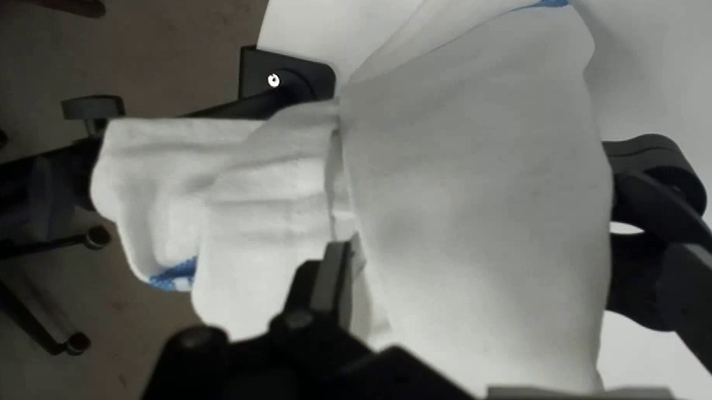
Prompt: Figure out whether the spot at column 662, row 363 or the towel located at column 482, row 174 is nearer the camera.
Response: the towel located at column 482, row 174

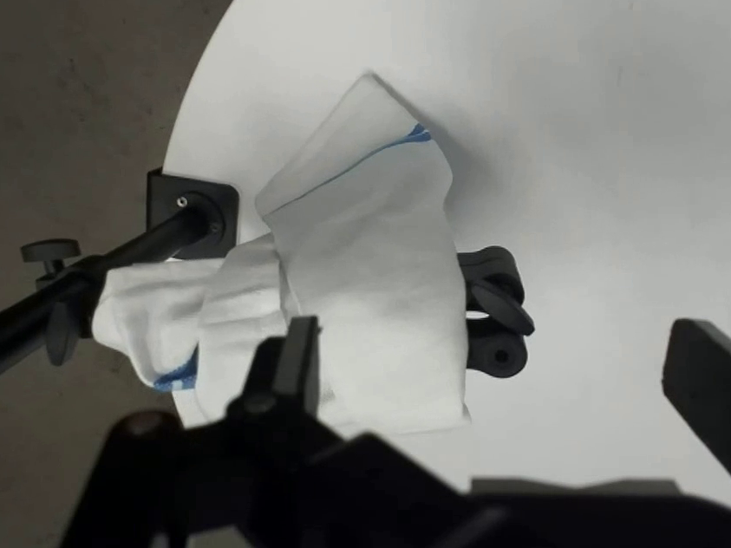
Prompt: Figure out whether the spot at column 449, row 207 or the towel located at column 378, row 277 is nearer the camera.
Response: the towel located at column 378, row 277

